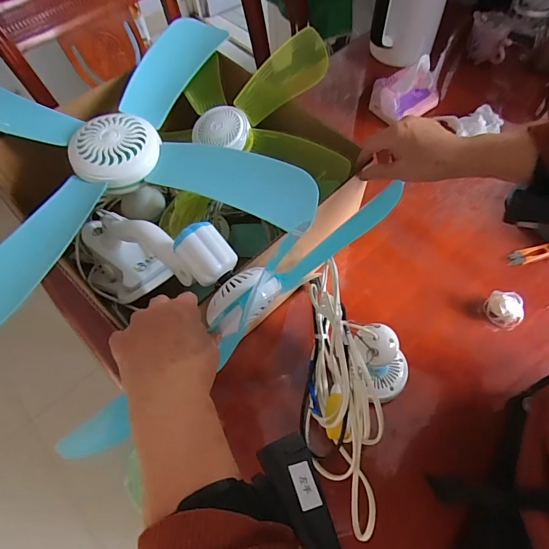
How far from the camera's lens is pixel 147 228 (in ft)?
1.514

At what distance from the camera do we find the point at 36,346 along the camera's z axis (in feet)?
4.065

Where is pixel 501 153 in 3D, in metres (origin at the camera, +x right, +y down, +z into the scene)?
(0.229, -0.121, 0.379)

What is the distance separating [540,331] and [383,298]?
0.231 metres

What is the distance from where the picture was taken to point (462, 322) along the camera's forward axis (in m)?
0.583

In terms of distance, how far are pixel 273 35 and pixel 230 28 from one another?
3.424 feet

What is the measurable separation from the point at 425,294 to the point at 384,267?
82mm

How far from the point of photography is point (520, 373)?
21.70 inches

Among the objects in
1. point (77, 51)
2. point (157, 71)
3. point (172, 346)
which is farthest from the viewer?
point (77, 51)

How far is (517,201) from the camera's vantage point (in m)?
0.390

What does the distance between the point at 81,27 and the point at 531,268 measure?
0.969 meters

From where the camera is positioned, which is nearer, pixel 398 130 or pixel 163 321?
pixel 163 321

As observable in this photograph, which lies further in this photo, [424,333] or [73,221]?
[424,333]

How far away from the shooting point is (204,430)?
0.232 meters

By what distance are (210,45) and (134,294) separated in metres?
0.421

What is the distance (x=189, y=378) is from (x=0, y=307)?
27.3cm

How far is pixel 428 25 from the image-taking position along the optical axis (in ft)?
2.938

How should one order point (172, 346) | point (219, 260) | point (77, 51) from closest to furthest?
point (172, 346) < point (219, 260) < point (77, 51)

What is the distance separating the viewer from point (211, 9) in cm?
213.6

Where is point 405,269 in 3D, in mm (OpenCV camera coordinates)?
(225, -8, 646)

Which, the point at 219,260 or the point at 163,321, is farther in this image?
the point at 219,260

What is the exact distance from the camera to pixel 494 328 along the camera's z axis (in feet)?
1.893

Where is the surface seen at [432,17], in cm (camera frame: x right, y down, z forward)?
(36.5, -59.0, 88.0)
